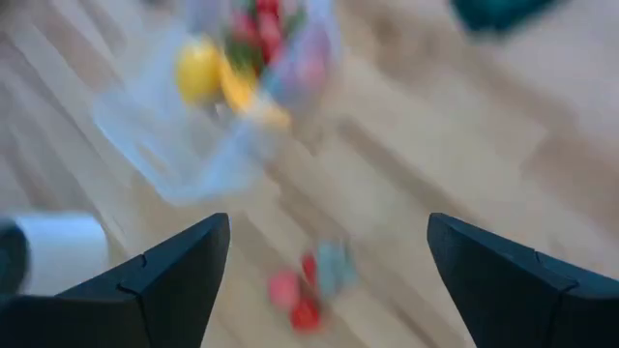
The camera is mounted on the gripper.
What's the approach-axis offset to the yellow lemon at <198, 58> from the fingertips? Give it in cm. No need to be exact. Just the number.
21
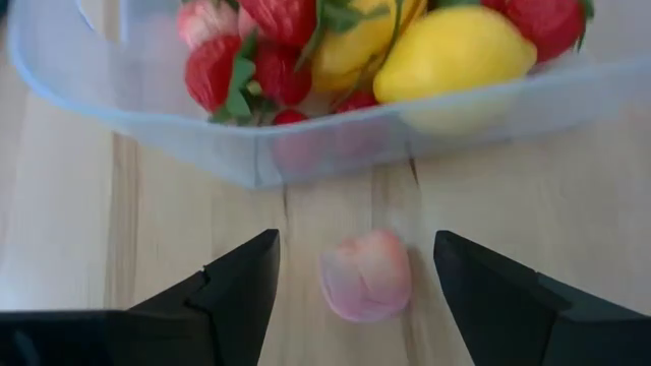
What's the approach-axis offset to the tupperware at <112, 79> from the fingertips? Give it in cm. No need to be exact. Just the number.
7
